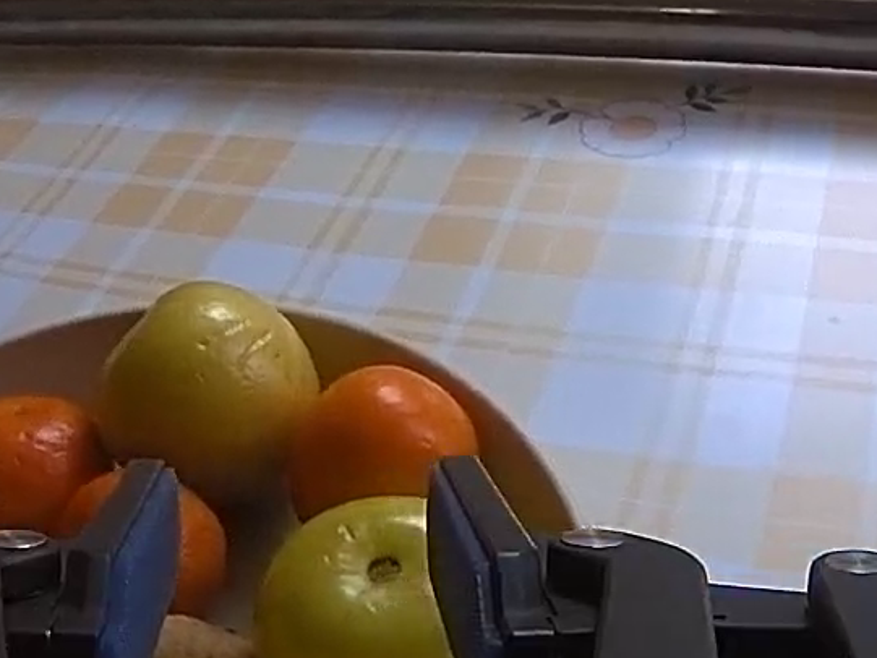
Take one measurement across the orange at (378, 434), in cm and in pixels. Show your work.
True size ≈ 3.5 cm
Endpoints: (288, 452), (467, 417)
Size in the image = √((467 - 288)² + (452 - 417)²) = 182 px
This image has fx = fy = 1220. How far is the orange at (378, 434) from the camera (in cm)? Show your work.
Depth = focal length · true size / size in the image = 1220 · 3.5 / 182 = 23.5 cm
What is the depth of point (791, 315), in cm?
26.6
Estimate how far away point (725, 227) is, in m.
0.297
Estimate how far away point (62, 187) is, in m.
0.387
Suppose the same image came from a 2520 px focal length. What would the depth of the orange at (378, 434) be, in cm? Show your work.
Depth = focal length · true size / size in the image = 2520 · 3.5 / 182 = 48.5 cm
